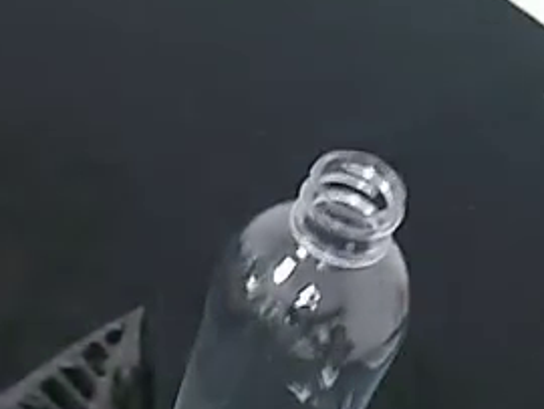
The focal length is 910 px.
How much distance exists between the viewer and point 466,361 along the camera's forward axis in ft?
0.99

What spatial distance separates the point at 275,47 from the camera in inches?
15.16

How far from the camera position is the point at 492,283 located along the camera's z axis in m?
0.33

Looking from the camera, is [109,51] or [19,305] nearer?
[19,305]

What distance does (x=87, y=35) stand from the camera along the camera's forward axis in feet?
1.19

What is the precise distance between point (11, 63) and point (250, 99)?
94 mm

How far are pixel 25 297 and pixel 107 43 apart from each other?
12.6 centimetres

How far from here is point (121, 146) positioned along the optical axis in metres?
0.33

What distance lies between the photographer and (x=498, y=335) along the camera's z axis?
12.23 inches

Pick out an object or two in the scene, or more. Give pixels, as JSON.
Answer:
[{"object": "uncapped bottle", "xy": [293, 347]}]

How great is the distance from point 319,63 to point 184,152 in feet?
0.27

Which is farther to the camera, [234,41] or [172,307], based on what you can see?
[234,41]

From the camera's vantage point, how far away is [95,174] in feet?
1.05

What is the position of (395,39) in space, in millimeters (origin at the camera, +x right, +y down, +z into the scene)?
(55, -74, 409)

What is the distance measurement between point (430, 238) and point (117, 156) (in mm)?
117

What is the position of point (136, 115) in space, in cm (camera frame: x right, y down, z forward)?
(-5.1, -3.3, 34.2)

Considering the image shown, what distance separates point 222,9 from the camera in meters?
0.39
